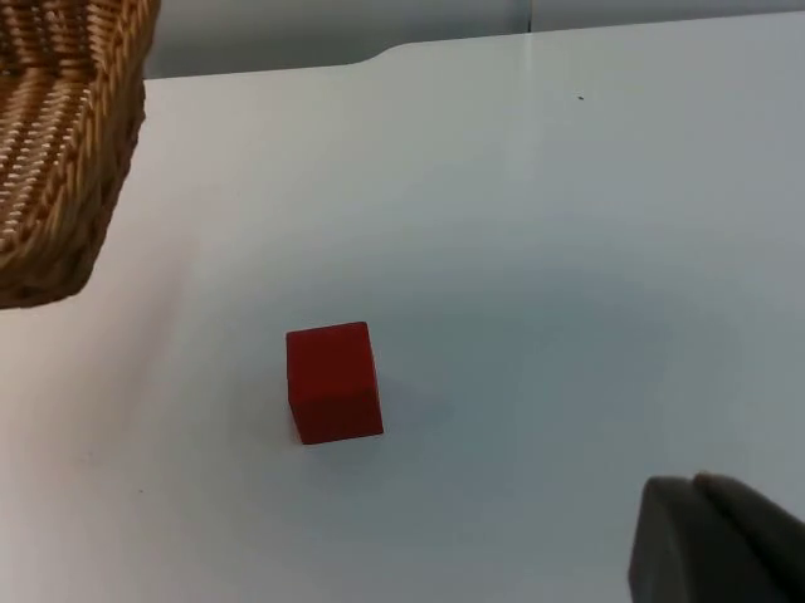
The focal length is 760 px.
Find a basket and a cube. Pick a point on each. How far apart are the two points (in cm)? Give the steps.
Basket: at (71, 53), depth ≈ 39.3 cm
Cube: at (333, 398), depth ≈ 42.3 cm
Offset in the image plane ≈ 22.2 cm
Depth offset = 42.3 − 39.3 = 3.0 cm
Distance = √(offset in the image plane² + depth offset²) = √(22.2² + 3.0²) = 22.4 cm
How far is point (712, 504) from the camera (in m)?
0.11
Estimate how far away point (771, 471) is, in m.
0.42
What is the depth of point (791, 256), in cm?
52.3
